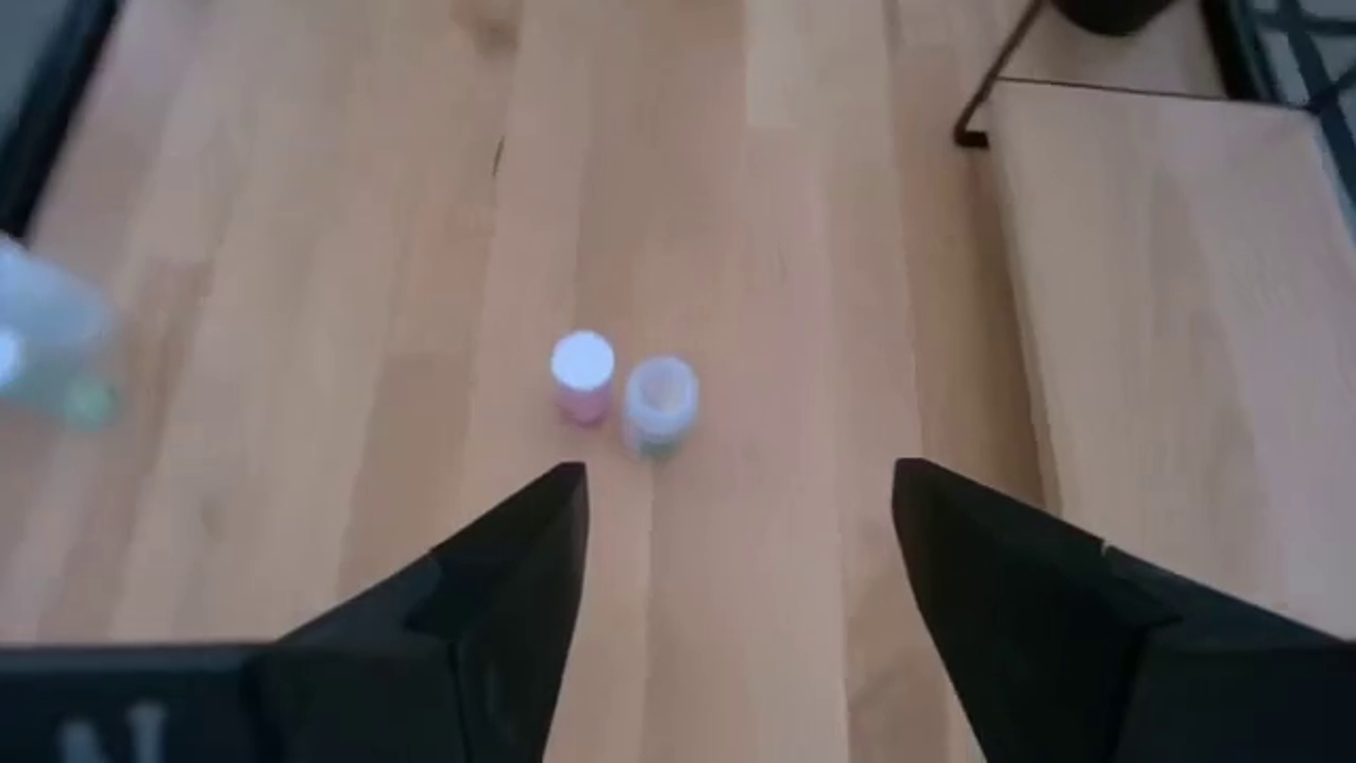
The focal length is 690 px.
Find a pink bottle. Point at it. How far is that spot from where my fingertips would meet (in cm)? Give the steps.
Where the fingertips would meet: at (743, 495), depth ≈ 10.9 cm
Pink bottle: at (581, 359), depth ≈ 29.6 cm
Ahead = object depth - fingertip depth = 29.6 - 10.9 = 18.7 cm
Right of the fingertips ≈ -5.1 cm
Down from the fingertips ≈ -2.7 cm
Distance = √(ahead² + right² + down²) = √(18.7² + (-5.1)² + (-2.7)²) = 19.6 cm
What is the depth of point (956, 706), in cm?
32.0
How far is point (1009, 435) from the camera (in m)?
0.368
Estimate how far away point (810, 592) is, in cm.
33.2
